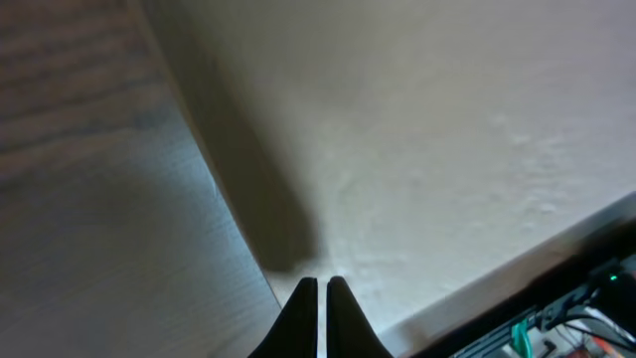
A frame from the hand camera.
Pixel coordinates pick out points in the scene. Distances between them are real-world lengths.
how far between the point at (105, 42) and the point at (65, 268)
A rough figure will do. -> 14 cm
Check which of the point at (32, 311) and the point at (45, 197) is farther from the camera. -> The point at (32, 311)
Work out how far the point at (65, 268) is from the camera's viewpoint. A rough figure will do. -> 20 cm
